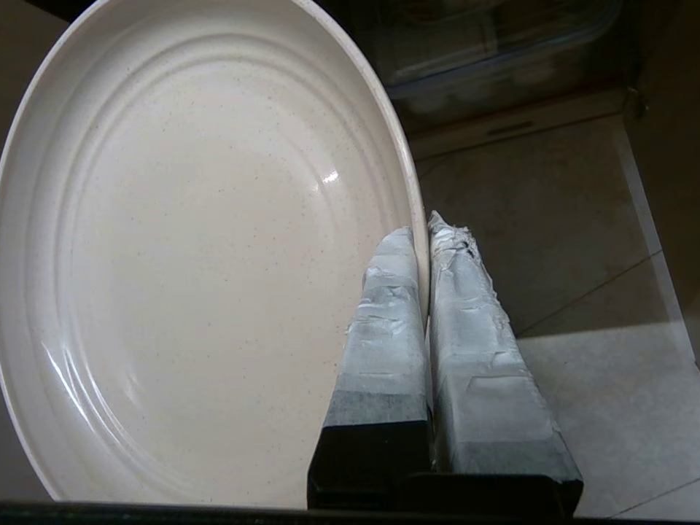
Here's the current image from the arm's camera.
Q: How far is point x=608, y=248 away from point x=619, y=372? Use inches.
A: 8.2
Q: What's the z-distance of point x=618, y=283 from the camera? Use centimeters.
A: 72.6
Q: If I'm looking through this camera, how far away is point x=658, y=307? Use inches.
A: 27.8
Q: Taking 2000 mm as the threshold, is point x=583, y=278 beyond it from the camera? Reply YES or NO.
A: NO
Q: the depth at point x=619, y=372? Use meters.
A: 0.741
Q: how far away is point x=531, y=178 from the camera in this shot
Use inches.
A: 29.5
